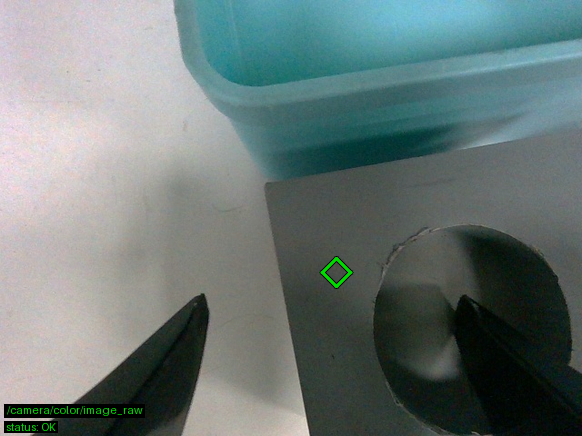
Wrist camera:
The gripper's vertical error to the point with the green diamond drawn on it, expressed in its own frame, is 0.5 inches up.
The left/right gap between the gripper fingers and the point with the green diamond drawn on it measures 0.1 inches to the right.
